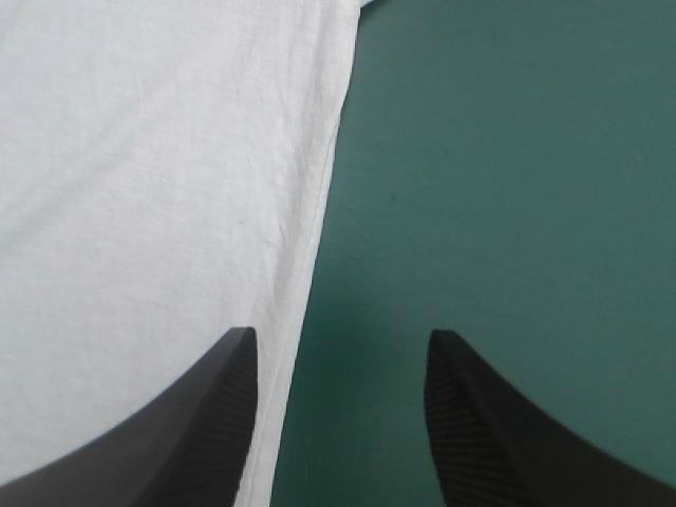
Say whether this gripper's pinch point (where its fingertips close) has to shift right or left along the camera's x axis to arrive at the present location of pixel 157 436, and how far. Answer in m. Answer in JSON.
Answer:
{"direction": "left", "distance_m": 0.027}

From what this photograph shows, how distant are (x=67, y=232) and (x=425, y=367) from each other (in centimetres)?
17.9

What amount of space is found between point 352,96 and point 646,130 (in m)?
0.15

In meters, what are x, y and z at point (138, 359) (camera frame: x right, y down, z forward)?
(-0.089, 0.059, 0.237)

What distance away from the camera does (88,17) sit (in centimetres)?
25.8

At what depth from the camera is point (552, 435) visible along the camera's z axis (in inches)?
3.06

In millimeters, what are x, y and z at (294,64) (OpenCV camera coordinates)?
(-21, -80, 254)

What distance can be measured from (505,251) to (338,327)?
0.09 m

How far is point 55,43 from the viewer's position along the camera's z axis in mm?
255

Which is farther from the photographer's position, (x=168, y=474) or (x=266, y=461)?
(x=266, y=461)

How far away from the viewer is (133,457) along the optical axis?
69mm

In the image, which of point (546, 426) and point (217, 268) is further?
point (217, 268)

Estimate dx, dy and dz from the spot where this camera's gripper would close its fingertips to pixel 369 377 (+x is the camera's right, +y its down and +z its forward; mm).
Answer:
(14, 38, 124)

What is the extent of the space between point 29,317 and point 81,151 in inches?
3.14

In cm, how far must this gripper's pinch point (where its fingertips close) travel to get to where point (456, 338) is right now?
2.7

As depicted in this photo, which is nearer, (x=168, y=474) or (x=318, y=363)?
(x=168, y=474)

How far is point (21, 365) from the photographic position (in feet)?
0.77

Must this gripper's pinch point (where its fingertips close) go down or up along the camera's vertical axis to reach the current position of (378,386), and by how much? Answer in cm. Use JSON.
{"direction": "down", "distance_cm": 4.2}

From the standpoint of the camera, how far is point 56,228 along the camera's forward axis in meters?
0.24

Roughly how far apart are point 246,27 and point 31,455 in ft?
0.72

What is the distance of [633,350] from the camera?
0.25 m

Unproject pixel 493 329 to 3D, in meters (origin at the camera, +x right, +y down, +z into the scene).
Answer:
(0.075, 0.048, 0.251)

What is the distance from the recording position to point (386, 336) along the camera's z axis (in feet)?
0.82

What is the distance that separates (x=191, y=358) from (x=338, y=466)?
83 millimetres

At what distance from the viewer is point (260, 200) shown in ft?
0.81
